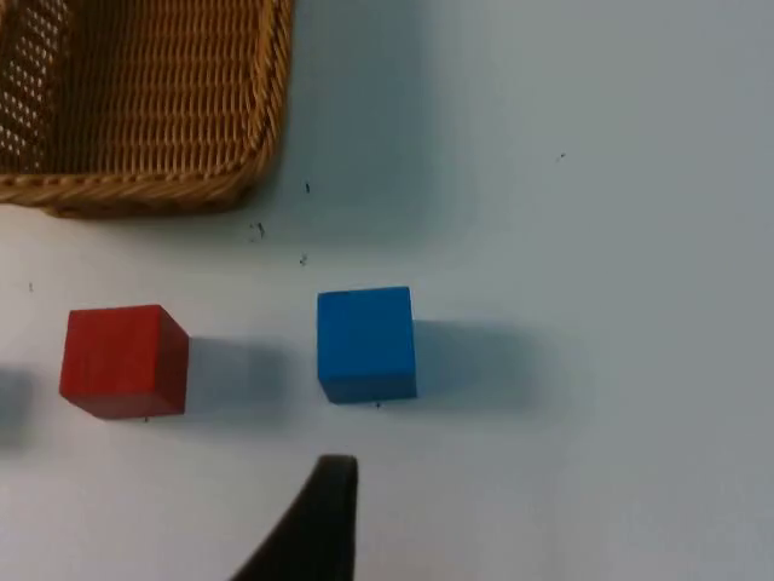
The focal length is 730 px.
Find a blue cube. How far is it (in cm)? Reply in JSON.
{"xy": [364, 326], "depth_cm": 38.6}
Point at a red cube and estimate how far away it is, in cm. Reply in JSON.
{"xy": [125, 366], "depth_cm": 38.5}
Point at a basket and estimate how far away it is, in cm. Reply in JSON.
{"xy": [140, 105], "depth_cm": 51.7}
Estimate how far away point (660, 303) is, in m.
0.43
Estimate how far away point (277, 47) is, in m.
0.46
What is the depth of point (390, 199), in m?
0.48
